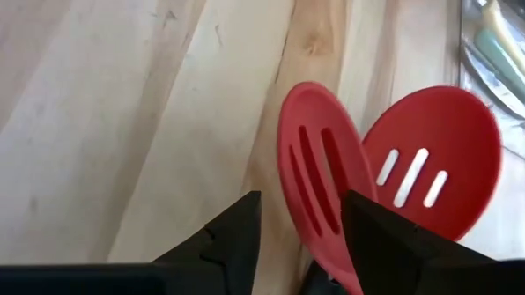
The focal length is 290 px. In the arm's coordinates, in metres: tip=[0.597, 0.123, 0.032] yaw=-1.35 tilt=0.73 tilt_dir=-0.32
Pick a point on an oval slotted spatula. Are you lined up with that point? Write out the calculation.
Oval slotted spatula: pixel (314, 176)
Where the gripper would land, going straight down: (303, 207)
Gap right in the image ≈ 0.007 m
Gap up in the image ≈ 0.013 m
Image right, in the arm's axes = (cos(yaw), sin(yaw)) = (cos(-1.35), sin(-1.35)) = (0.219, -0.976)
Image up, in the arm's axes = (-sin(yaw), cos(yaw)) = (0.976, 0.219)
Move = gap right × image right + gap up × image up = 0.007 × (0.219, -0.976) + 0.013 × (0.976, 0.219) = (0.014, -0.004) m
Goal = tip + move = (0.597, 0.123) + (0.014, -0.004) = (0.611, 0.119) m
Distance to move = √(0.014² + (-0.004)²) = 0.015 m
Lined up (within 0.02 m)? 0.015 < 0.02, so yes
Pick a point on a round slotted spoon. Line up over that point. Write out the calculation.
Round slotted spoon: pixel (432, 167)
Where the gripper would land, going straight down: (303, 207)
Gap right in the image ≈ 0.081 m
Gap up in the image ≈ 0.023 m
Image right, in the arm's axes = (cos(yaw), sin(yaw)) = (cos(-1.35), sin(-1.35)) = (0.219, -0.976)
Image up, in the arm's axes = (-sin(yaw), cos(yaw)) = (0.976, 0.219)
Move = gap right × image right + gap up × image up = 0.081 × (0.219, -0.976) + 0.023 × (0.976, 0.219) = (0.040, -0.074) m
Goal = tip + move = (0.597, 0.123) + (0.040, -0.074) = (0.637, 0.049) m
Distance to move = √(0.040² + (-0.074)²) = 0.084 m
Lined up already (within 0.02 m)? 0.084 ≥ 0.02, so no
